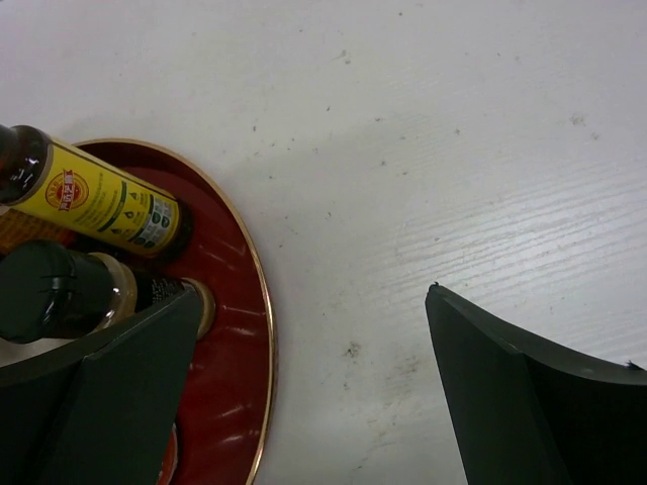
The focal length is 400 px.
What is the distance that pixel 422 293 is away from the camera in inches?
8.33

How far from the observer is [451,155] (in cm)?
22.6

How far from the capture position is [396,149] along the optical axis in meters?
0.24

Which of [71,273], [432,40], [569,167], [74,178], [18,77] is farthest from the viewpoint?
[18,77]

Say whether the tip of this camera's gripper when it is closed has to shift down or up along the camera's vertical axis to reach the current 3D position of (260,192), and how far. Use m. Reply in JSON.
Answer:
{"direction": "up", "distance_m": 0.054}

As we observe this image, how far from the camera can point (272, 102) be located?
272 millimetres

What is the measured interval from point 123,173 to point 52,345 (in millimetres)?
100

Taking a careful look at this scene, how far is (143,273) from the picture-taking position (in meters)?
0.20

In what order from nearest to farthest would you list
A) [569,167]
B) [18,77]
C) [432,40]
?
[569,167] < [432,40] < [18,77]

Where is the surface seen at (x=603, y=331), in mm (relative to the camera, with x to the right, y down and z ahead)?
(130, 40, 183)

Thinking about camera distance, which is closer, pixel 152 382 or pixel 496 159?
pixel 152 382

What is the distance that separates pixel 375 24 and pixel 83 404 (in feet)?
0.89

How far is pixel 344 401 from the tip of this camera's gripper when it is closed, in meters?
0.09

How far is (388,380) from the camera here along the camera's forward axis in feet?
0.68

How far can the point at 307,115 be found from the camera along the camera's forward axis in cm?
26.1

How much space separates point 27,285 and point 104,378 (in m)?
0.09

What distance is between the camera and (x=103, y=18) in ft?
1.16

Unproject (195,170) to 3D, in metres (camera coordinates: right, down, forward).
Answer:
(-0.079, -0.046, 0.241)

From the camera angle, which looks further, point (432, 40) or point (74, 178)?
point (432, 40)

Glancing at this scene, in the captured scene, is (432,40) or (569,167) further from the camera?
(432,40)

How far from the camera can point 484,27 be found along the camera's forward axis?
0.786 ft

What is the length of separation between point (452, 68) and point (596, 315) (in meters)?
0.16

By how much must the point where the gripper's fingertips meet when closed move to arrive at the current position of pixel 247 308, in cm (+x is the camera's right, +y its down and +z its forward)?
(-4.1, 1.8, 8.6)

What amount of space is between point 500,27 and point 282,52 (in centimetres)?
14.3

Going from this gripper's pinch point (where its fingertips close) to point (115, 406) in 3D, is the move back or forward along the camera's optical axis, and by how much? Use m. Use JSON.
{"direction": "back", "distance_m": 0.060}

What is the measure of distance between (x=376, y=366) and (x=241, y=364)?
7.8cm

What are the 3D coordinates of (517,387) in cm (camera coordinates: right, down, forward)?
(3.8, 2.8, 7.9)
